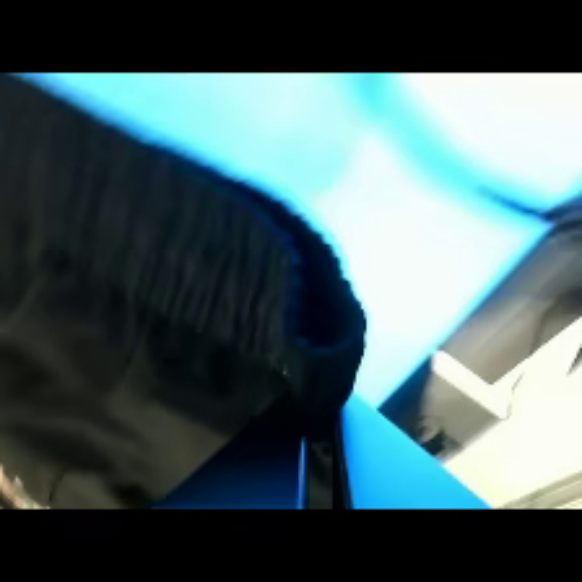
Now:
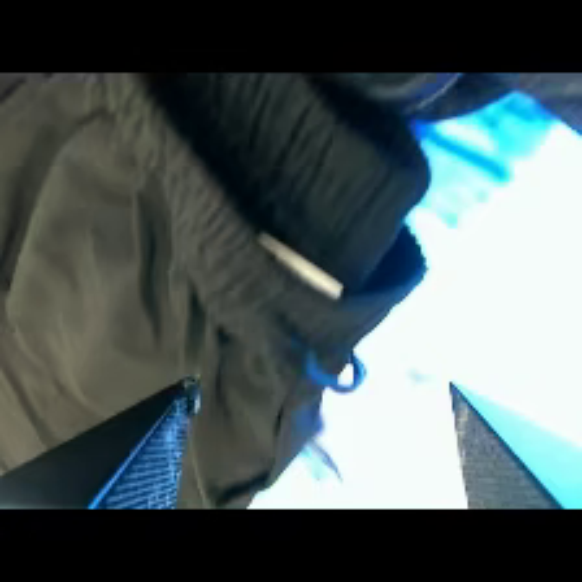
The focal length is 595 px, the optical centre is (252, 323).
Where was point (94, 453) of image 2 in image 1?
on the gripper
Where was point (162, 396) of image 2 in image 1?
on the gripper
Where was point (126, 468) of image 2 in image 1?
on the gripper
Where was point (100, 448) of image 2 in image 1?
on the gripper
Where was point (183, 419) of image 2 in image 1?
on the gripper
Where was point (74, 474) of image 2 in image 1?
on the gripper
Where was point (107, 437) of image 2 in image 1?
on the gripper
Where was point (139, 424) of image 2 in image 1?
on the gripper
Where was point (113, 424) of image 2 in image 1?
on the gripper
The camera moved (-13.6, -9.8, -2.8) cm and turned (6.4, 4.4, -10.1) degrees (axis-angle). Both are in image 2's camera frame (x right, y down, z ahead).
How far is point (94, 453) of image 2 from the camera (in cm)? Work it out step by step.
Same point in image 1: it moves with the camera, so can't triangulate
Estimated depth ≈ 12.0 cm
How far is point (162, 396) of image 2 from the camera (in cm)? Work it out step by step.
Same point in image 1: it moves with the camera, so can't triangulate
Estimated depth ≈ 15.3 cm
